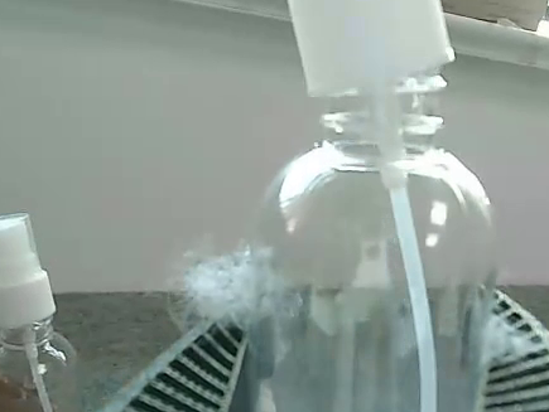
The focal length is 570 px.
Prompt: What's the range from the camera to the pale wall at x=91, y=105?
Response: That's 0.431 meters.

Prompt: What's the range from the camera to the point at x=441, y=52?
Response: That's 0.085 meters.

Prompt: What's the range from the camera to the point at x=249, y=129?
Response: That's 0.474 meters.

Prompt: What's the range from the camera to the point at x=224, y=18?
Response: That's 0.436 meters.

